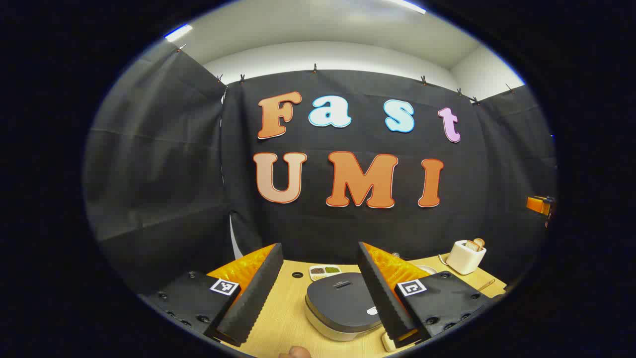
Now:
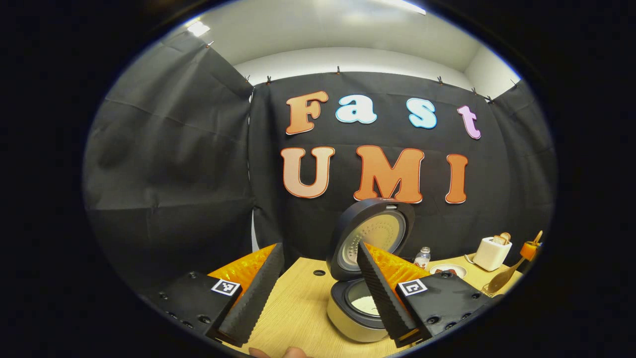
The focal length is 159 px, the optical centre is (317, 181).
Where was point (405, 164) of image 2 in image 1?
[377, 170]
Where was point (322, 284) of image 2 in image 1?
[300, 285]
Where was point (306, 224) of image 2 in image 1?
[282, 228]
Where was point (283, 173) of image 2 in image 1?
[256, 178]
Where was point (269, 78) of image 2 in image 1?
[242, 77]
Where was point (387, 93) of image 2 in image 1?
[364, 93]
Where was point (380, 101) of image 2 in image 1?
[356, 102]
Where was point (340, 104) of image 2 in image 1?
[313, 106]
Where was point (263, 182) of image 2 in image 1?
[238, 187]
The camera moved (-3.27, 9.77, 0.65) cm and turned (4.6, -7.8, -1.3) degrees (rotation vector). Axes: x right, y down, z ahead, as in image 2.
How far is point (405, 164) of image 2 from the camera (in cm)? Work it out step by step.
Same point in image 1: (377, 170)
Lens distortion: too large to triangulate
Depth: about 68.5 cm
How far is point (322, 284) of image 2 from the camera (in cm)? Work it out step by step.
Same point in image 1: (300, 285)
Lens distortion: too large to triangulate
Depth: about 51.4 cm
